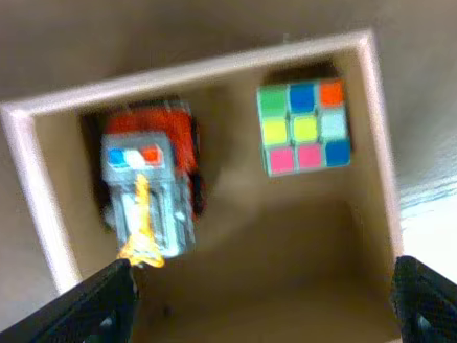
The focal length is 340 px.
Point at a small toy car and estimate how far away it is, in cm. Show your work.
Position in the image: (149, 140)
Endpoints: (145, 107), (160, 265)
Apparent span = sqrt((160 - 145)^2 + (265 - 107)^2) = 159 px
Actual span: about 10.4 cm
Depth = focal length * actual span / apparent span = 340 * 10.4 / 159 = 22.2 cm
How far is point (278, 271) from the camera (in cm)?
29.3
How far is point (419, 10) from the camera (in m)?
0.275
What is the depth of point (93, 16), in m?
0.258
